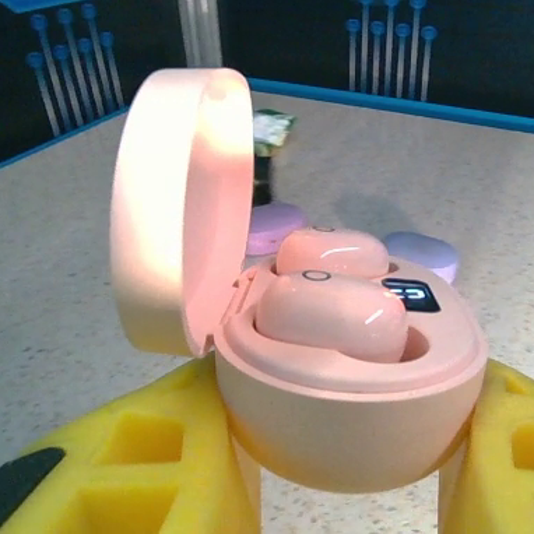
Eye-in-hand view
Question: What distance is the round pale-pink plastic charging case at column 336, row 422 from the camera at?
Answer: 6.2 centimeters.

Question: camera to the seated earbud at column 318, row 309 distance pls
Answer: 6.9 centimeters.

